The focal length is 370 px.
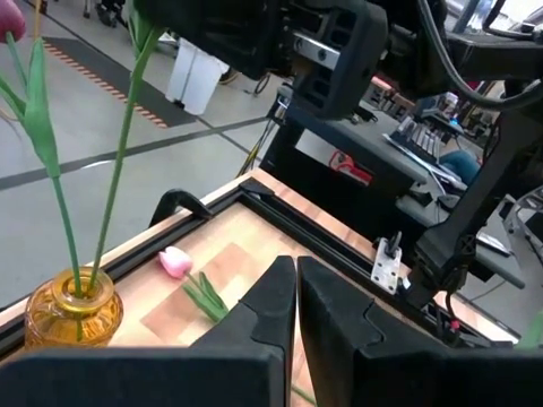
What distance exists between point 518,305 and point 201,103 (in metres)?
3.217

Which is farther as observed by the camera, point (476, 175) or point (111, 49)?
point (111, 49)

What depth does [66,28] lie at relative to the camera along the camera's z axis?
11.189 feet

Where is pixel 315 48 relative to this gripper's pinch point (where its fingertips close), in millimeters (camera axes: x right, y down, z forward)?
(15, -102, 84)

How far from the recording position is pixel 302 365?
1.475 feet

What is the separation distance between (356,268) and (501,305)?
2.972m

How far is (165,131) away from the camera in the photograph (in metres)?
2.700

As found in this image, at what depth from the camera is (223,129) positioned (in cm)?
322.3

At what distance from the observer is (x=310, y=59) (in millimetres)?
200

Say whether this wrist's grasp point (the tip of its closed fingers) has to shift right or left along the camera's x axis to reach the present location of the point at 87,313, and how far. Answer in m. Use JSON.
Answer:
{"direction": "left", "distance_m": 0.149}

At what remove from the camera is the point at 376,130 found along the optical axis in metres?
1.065

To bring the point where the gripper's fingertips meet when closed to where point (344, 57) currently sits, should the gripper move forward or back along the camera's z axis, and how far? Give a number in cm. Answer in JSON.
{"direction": "forward", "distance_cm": 7.3}

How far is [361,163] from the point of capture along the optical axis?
94.8 centimetres

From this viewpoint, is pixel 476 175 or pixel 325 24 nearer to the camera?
pixel 325 24

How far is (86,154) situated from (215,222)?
5.725 ft

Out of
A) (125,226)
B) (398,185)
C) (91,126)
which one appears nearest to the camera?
(398,185)

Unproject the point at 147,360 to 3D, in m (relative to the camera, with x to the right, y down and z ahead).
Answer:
(-0.012, 0.015, 0.034)

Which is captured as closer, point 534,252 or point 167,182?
point 167,182

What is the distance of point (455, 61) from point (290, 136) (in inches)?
48.09

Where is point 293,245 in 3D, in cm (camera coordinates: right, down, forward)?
(3.9, 7.6, 66.0)

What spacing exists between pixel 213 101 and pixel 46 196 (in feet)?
7.540

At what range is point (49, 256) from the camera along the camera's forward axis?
4.595 ft

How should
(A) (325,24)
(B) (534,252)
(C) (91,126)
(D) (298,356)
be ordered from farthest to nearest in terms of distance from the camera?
1. (B) (534,252)
2. (C) (91,126)
3. (D) (298,356)
4. (A) (325,24)

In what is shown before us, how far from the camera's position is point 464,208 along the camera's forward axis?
0.555 m

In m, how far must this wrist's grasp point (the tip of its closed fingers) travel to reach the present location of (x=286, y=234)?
0.573

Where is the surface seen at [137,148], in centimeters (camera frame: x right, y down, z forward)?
(-86.4, -35.3, 233.7)

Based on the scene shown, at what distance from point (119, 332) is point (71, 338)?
0.105 meters
